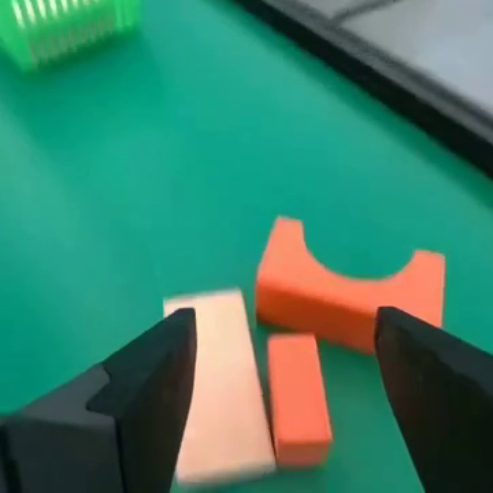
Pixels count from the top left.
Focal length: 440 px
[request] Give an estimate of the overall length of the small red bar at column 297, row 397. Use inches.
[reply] 1.6
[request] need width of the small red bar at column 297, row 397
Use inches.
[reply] 0.6
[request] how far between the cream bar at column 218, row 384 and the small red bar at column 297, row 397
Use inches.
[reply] 1.1
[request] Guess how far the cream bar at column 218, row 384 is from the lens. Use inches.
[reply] 5.7
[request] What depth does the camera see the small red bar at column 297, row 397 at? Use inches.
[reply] 5.1
